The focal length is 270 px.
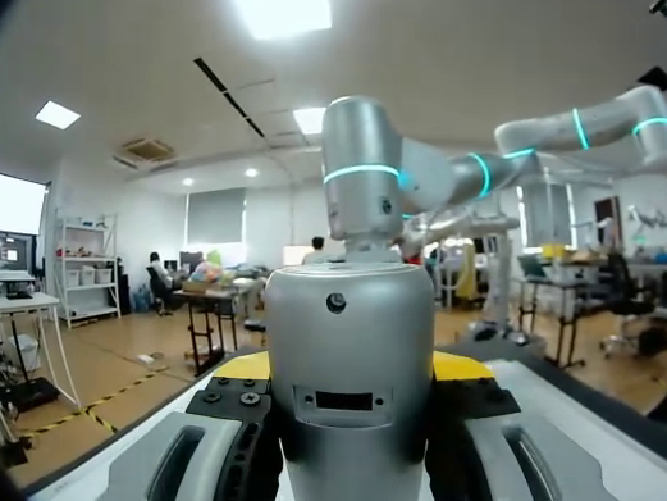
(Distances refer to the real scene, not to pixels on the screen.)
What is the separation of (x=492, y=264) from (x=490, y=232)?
0.43 meters

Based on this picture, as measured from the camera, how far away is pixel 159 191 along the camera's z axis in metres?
4.74

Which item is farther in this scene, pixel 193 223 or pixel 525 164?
pixel 193 223

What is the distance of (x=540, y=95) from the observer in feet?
6.39

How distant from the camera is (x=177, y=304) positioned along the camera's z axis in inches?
181.59

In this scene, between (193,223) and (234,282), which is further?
(193,223)

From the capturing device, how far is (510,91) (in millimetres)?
2052

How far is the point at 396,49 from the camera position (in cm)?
174.3

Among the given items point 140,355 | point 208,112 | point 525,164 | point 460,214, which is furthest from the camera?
point 208,112

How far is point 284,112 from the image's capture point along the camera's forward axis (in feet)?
9.20

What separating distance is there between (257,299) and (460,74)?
359.8cm

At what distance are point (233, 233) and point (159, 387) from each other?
357.7 centimetres

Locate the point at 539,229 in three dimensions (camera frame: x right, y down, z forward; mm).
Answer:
(3767, -335, 3933)

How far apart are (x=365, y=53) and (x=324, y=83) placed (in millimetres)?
584

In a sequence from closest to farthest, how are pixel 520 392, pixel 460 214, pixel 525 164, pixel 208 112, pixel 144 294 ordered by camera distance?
pixel 520 392
pixel 525 164
pixel 460 214
pixel 208 112
pixel 144 294

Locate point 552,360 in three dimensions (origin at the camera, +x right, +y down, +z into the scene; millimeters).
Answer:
(1755, 946, 1547)

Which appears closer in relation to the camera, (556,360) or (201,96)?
(556,360)

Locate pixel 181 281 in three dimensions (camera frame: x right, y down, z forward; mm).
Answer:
(-2970, 621, 4670)

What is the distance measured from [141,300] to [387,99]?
522.9cm

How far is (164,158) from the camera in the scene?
3622mm

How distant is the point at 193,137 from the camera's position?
313.9 centimetres

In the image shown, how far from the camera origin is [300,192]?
4944 mm

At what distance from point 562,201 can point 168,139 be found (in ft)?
21.61
